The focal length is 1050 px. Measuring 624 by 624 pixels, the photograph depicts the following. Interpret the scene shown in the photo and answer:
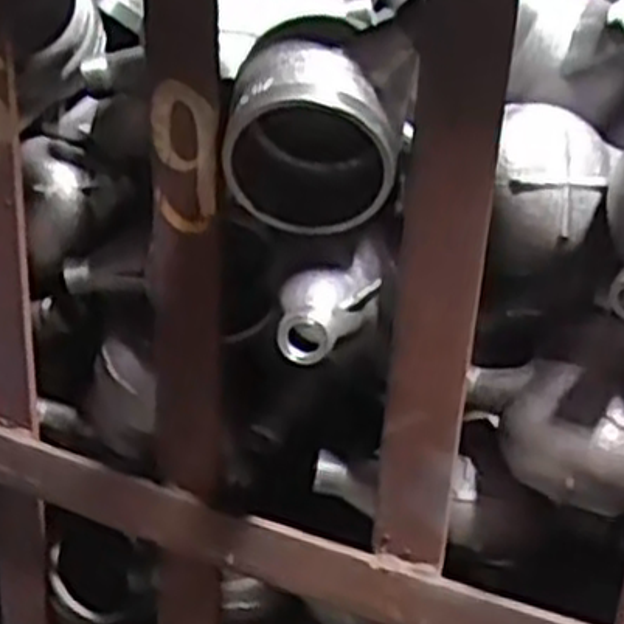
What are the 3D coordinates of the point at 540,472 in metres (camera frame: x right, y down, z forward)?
(0.110, 0.077, 0.505)

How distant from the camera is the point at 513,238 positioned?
498 mm

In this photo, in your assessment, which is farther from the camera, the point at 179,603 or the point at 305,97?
the point at 179,603

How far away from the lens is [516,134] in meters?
0.496

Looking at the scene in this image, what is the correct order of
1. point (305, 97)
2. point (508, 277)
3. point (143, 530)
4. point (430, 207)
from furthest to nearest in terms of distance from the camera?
1. point (143, 530)
2. point (508, 277)
3. point (430, 207)
4. point (305, 97)

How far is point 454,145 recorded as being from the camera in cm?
48.2

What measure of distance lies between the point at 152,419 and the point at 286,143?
196mm

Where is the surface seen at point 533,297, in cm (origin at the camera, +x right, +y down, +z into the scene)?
(11.6, -0.8, 55.2)

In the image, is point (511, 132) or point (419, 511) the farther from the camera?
point (419, 511)

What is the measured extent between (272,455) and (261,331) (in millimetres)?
77

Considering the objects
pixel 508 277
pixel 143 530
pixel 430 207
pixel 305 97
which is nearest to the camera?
pixel 305 97

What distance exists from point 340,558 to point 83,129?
0.973ft

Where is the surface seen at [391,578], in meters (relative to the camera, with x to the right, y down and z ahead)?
(0.043, 0.143, 0.568)

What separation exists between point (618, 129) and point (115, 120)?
283 millimetres

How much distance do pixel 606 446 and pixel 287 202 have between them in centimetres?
19.5

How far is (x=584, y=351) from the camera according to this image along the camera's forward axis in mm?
496

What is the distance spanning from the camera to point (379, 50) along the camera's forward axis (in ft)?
1.536

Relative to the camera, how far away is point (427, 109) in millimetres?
480

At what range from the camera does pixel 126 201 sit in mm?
616

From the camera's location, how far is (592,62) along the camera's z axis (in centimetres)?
52.6

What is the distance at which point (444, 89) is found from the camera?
47.0 centimetres

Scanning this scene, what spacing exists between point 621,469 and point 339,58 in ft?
0.746
